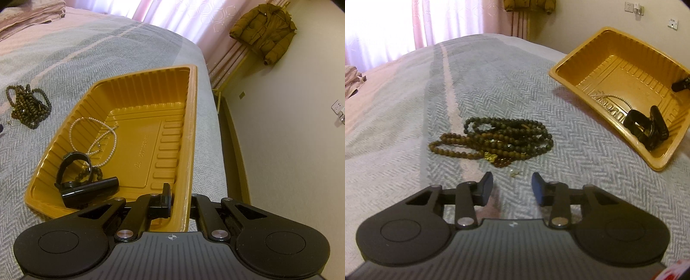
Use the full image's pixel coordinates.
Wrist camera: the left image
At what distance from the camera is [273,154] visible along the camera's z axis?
1.090m

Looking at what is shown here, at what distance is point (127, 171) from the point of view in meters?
0.210

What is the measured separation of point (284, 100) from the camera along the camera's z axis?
42.63 inches

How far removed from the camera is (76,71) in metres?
0.343

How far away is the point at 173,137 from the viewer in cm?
23.1

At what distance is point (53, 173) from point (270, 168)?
1.296m

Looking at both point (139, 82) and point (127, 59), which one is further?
point (127, 59)

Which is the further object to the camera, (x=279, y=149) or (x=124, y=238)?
(x=279, y=149)

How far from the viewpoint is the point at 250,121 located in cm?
146.8

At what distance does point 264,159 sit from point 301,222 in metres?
0.622

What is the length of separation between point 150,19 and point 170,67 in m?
1.591

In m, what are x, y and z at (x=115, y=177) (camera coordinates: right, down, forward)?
(-0.073, 0.036, 0.192)

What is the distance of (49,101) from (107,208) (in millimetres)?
337

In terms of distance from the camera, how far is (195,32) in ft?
4.541

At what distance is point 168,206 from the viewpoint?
0.092 m

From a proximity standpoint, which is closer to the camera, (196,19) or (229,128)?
(196,19)

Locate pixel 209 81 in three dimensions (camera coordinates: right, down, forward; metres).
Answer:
(0.170, -0.322, 0.695)

